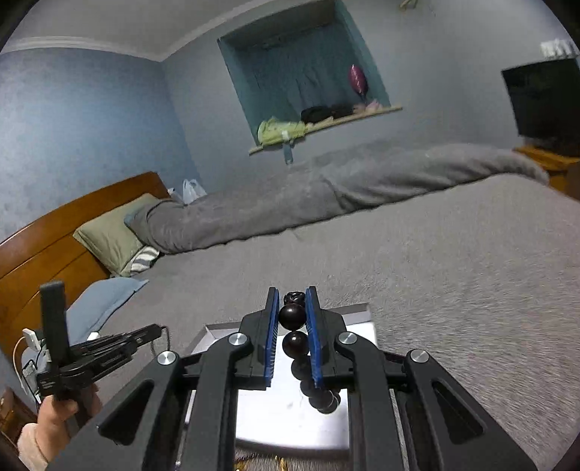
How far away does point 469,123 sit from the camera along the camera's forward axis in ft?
5.302

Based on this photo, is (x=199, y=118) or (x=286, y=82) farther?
(x=286, y=82)

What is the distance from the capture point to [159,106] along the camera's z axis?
190.0 centimetres

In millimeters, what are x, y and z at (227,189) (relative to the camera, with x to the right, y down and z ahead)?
(-396, -292, 1420)

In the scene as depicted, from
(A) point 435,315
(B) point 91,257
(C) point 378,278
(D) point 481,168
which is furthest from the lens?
(B) point 91,257

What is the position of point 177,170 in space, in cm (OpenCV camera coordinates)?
(-111.6, -64.5, 204.7)

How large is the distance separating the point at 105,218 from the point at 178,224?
530 mm

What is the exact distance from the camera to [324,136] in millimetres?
2097

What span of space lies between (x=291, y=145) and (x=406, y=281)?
2.093 metres

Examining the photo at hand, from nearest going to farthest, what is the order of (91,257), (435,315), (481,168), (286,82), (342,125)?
1. (435,315)
2. (481,168)
3. (91,257)
4. (342,125)
5. (286,82)

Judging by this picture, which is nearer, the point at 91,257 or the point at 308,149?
the point at 91,257

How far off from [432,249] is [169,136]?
2.458 metres

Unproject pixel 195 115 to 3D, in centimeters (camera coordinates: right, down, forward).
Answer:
(-103.8, -132.2, 215.4)

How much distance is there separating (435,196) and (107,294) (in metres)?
1.197

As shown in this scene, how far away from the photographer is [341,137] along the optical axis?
6.799 ft

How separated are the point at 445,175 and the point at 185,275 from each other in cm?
91.1

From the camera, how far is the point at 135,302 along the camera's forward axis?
0.670m

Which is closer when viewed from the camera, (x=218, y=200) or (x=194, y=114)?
(x=218, y=200)

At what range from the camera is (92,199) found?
1.078 m

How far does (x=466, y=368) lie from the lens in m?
0.155

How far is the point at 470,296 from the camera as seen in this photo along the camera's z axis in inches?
9.33

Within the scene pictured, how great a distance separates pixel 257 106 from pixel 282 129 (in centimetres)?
50.8

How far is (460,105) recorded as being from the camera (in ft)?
5.174
